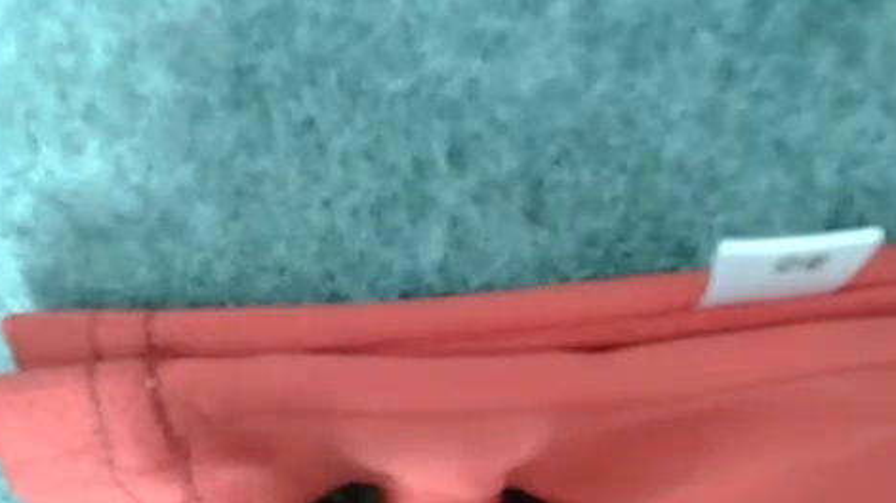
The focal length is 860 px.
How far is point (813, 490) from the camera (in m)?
0.123
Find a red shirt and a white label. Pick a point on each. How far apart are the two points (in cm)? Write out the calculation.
Red shirt: at (620, 423), depth ≈ 11.7 cm
White label: at (795, 263), depth ≈ 10.6 cm
Gap across the image ≈ 2.8 cm
Depth gap = 11.7 - 10.6 = 1.1 cm
Distance = √(gap across the image² + depth gap²) = √(2.8² + 1.1²) = 3.0 cm
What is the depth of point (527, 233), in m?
0.112
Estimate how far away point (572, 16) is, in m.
0.099
